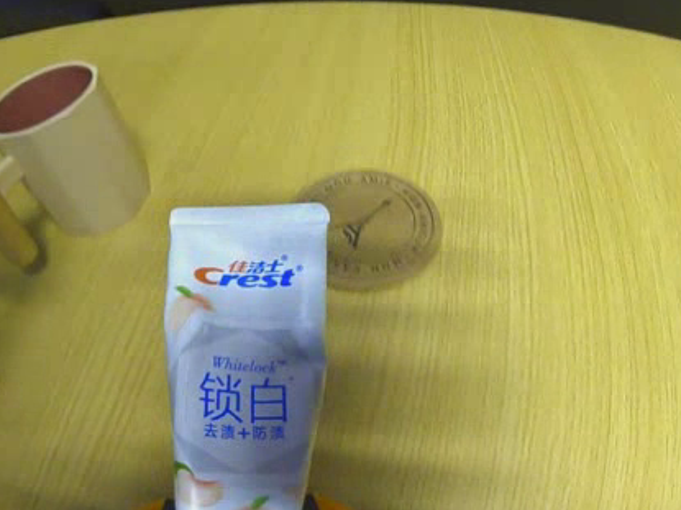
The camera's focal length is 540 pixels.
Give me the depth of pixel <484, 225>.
About 305 mm from the camera.
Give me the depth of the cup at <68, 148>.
About 268 mm from the camera.
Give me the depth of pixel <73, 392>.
About 246 mm from the camera.
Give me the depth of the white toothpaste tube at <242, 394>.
About 111 mm from the camera.
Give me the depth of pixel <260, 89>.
About 409 mm from the camera.
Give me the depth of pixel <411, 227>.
About 306 mm from the camera.
